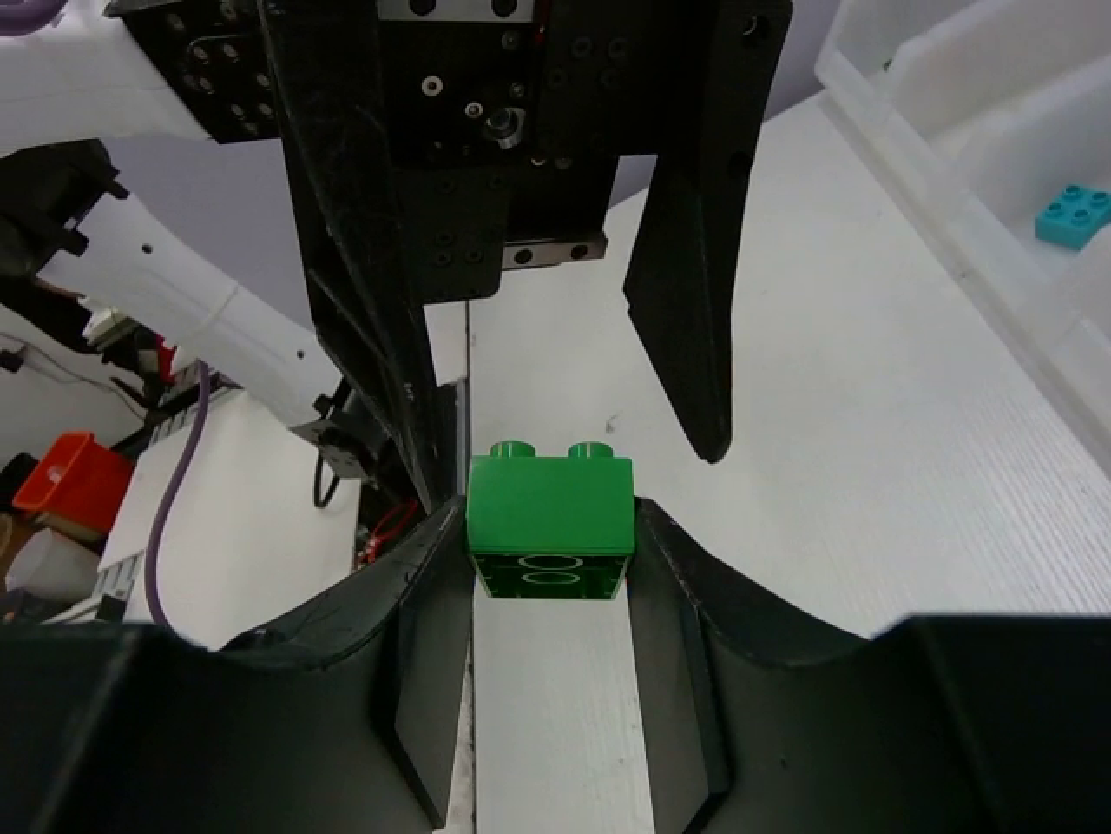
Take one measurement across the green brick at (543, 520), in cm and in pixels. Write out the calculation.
Physical span ≈ 3.1 cm
Edges: (467, 520), (632, 520)
Span in the image = 632 − 467 = 165 px
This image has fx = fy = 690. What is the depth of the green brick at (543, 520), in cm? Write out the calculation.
Distance from the camera = focal length × physical span ÷ span in the image = 690 × 3.1 ÷ 165 = 13.0 cm
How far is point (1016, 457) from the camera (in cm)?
38.3
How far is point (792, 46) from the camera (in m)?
0.65
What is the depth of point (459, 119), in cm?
17.8
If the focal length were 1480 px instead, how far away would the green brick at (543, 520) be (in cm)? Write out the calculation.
Distance from the camera = focal length × physical span ÷ span in the image = 1480 × 3.1 ÷ 165 = 27.8 cm
